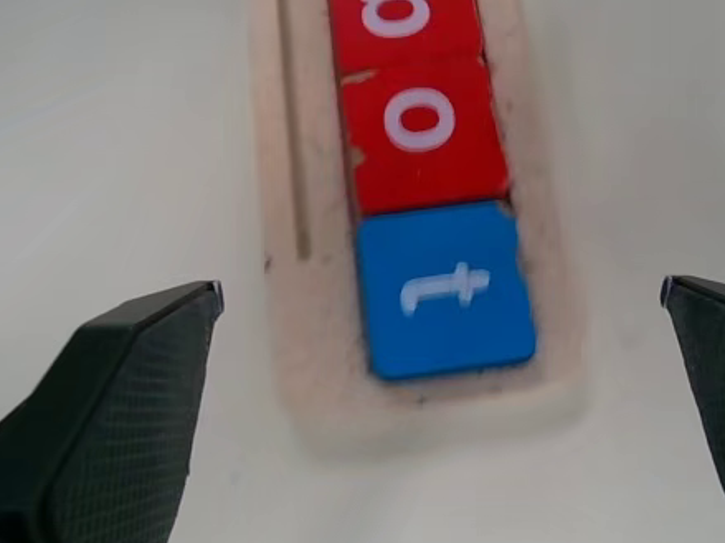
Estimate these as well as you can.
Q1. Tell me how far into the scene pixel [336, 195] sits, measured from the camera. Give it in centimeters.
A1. 14.5 centimeters

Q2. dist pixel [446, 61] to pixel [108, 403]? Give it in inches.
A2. 4.2 inches

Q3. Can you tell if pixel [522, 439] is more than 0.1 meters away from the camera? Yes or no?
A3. yes

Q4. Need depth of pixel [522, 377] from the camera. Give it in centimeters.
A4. 13.0 centimeters

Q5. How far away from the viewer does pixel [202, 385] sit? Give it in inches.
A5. 4.0 inches

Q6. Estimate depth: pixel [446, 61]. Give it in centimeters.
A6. 14.5 centimeters

